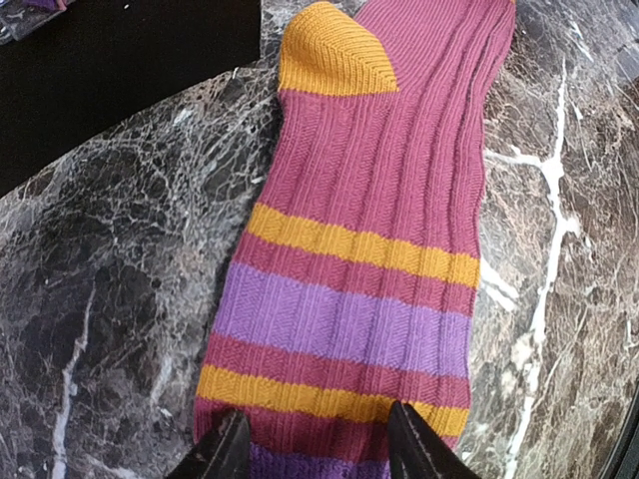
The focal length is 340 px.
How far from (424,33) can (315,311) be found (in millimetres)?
133

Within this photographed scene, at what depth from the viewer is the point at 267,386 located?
0.309 feet

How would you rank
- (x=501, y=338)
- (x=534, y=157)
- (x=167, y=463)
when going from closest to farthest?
(x=167, y=463), (x=501, y=338), (x=534, y=157)

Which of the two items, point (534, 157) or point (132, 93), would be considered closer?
point (132, 93)

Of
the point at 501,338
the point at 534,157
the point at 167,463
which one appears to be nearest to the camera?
the point at 167,463

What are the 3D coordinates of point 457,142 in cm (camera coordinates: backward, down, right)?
(-11.9, -3.8, 5.6)

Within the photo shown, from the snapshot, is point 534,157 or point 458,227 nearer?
point 458,227

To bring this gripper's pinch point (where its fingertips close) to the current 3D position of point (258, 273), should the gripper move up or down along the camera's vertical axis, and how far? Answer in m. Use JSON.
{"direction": "up", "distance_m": 0.042}

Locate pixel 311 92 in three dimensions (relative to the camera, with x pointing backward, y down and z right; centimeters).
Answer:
(-11.8, -5.5, 0.0)

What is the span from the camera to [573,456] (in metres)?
0.10

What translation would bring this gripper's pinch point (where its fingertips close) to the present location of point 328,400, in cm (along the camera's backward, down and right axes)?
(-0.4, -0.4, 0.3)

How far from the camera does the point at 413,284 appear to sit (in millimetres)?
104

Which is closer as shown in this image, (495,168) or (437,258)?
(437,258)

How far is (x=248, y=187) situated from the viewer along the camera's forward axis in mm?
114

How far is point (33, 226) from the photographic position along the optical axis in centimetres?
10.2

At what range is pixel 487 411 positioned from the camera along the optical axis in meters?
0.10

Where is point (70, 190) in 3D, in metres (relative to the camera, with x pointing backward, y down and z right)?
(-0.107, -0.019, -0.091)

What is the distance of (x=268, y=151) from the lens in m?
0.12

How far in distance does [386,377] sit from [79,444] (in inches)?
4.32

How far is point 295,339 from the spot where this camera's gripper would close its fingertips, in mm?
25

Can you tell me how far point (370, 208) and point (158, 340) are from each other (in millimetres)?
81

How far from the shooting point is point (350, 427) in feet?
0.31

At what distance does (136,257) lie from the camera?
105mm

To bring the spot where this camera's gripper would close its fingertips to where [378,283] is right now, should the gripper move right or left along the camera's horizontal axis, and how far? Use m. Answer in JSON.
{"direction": "right", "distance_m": 0.019}

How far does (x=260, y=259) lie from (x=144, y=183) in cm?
5.1

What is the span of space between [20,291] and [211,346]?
0.264ft

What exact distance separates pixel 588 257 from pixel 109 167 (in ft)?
0.69
